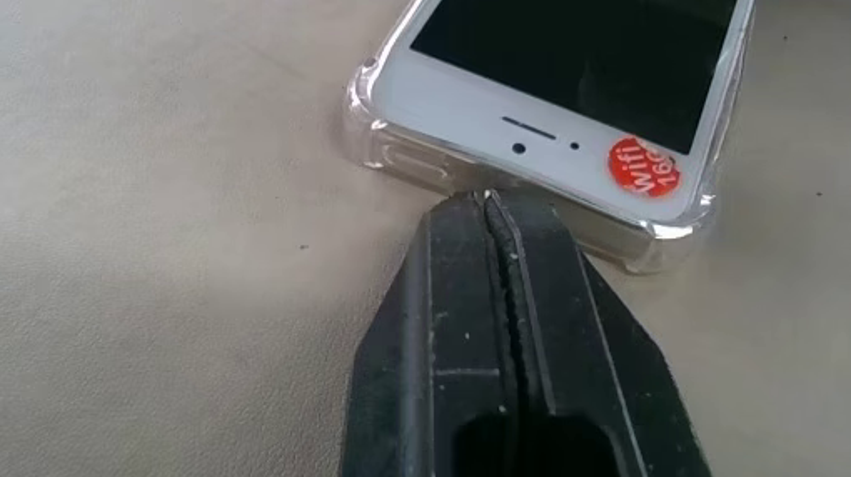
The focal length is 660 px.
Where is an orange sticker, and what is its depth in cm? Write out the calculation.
Location: (648, 165)
Endpoints: (610, 153), (676, 189)
Size in pixels = √((676 - 610)² + (189 - 153)²) = 75 px
Real size ≈ 1.1 cm
Distance = focal length × real size / size in pixels = 660 × 1.1 / 75 = 9.7 cm
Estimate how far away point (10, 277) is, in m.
0.09
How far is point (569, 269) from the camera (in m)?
0.08
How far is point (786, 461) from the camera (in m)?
0.09
